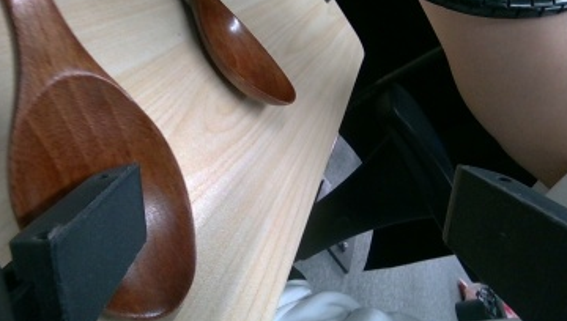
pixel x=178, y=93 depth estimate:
0.136 m.
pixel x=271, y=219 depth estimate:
0.150 m.
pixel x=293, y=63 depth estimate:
0.233 m.
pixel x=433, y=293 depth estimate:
1.888 m.
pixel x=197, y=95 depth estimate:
0.144 m.
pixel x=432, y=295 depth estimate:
1.851 m.
